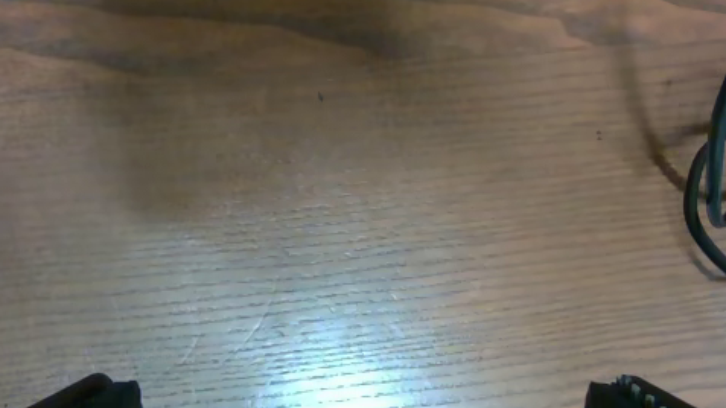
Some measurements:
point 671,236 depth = 222mm
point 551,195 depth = 209mm
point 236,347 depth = 192mm
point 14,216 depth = 174mm
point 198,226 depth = 185mm
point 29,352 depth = 179mm
